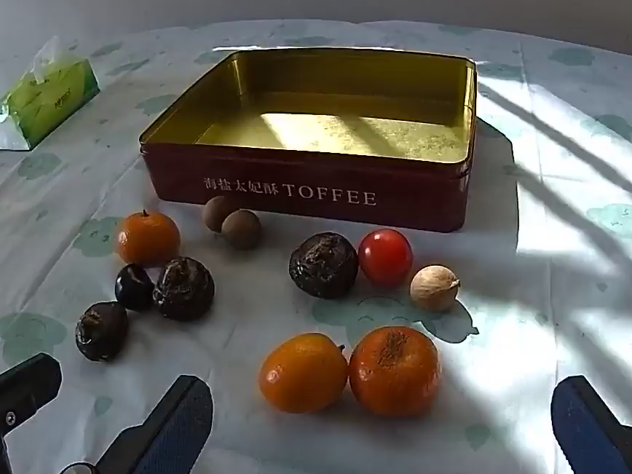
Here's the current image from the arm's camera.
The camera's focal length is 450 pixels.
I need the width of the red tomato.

1.1 in

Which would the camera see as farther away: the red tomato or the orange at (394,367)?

the red tomato

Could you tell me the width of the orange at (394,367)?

1.5 in

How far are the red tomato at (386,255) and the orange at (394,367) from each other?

2.9 in

